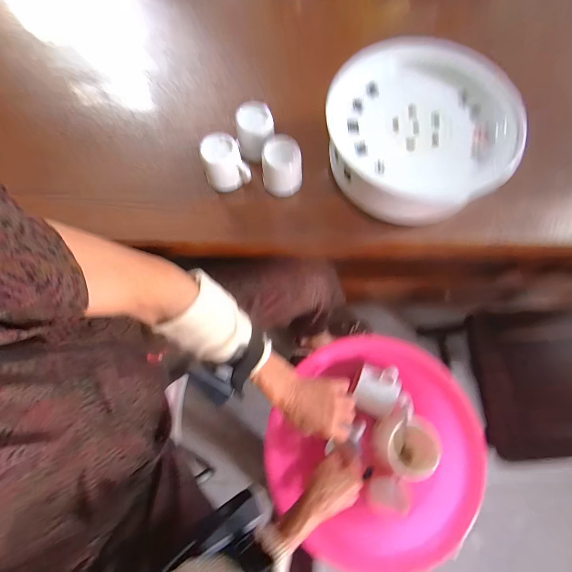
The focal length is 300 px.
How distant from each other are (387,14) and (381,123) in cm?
42.3

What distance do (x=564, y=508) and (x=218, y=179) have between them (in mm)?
1040

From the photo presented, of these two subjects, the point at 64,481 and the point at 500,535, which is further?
the point at 500,535

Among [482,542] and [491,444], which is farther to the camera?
[482,542]

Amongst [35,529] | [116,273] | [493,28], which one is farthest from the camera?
[493,28]

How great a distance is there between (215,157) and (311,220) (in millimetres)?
150

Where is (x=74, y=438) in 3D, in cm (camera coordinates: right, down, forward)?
(-21.3, 15.4, 30.3)

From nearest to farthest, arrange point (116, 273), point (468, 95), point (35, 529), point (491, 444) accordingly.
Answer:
point (116, 273) → point (35, 529) → point (468, 95) → point (491, 444)

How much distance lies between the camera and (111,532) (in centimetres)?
35.9

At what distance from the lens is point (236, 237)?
0.421m

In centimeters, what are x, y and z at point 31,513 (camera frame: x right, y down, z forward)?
(-23.0, 20.5, 27.1)

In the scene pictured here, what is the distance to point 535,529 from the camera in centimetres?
71.2

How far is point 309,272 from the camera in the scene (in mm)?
423

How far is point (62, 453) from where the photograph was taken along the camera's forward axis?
0.296 metres

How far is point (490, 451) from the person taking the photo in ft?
1.848

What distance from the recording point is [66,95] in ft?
1.578

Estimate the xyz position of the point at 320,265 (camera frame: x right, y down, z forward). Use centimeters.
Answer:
(4.9, -2.9, 42.6)

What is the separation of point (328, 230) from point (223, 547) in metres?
0.389

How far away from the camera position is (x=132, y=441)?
0.351 metres

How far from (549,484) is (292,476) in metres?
0.715

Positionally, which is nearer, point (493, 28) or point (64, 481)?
point (64, 481)

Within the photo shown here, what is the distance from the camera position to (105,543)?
351 millimetres

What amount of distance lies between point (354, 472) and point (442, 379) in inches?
8.22
